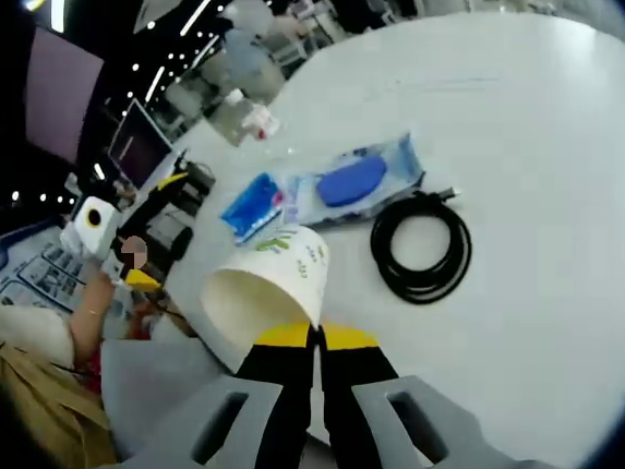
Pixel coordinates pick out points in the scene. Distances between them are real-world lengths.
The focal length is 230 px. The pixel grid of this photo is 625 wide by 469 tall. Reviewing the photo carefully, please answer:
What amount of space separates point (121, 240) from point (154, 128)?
0.467 metres

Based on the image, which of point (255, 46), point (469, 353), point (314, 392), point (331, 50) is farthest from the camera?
point (255, 46)

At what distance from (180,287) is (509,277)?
0.607m

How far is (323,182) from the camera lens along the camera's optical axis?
1.110ft

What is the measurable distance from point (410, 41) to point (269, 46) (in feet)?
8.551

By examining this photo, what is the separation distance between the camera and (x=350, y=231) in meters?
0.286

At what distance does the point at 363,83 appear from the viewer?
0.455m

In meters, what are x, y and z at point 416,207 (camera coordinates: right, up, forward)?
(0.112, 0.028, 0.233)

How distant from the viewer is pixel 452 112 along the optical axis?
0.887 ft

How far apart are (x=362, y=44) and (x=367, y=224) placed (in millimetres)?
779

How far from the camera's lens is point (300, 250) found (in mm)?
138

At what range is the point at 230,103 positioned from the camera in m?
0.362

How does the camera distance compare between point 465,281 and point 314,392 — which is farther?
point 314,392

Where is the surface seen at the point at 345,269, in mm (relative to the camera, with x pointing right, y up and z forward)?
(38, -41, 264)

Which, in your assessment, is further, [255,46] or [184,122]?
[184,122]

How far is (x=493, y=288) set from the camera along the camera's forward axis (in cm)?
15.9

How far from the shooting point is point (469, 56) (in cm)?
29.7
